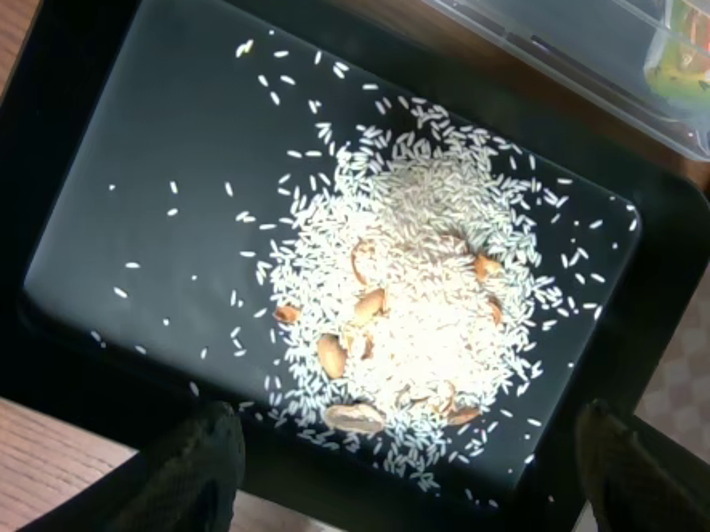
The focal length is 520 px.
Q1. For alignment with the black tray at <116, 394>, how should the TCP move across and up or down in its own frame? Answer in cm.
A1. 12.4 left; 8.3 down

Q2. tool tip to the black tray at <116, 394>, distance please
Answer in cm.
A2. 18.0

